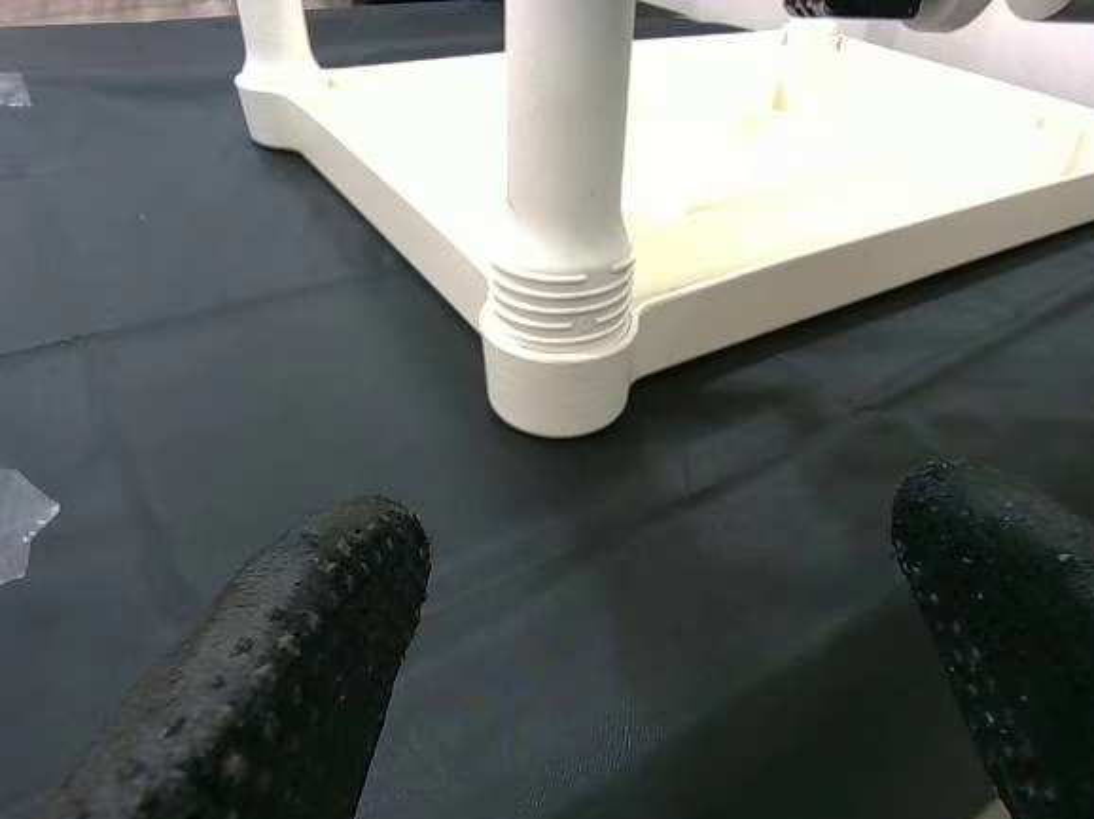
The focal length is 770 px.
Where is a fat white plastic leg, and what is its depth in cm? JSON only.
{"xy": [279, 61], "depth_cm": 42.6}
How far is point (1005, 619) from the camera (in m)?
0.077
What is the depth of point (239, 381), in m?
0.272
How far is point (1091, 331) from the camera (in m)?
0.347
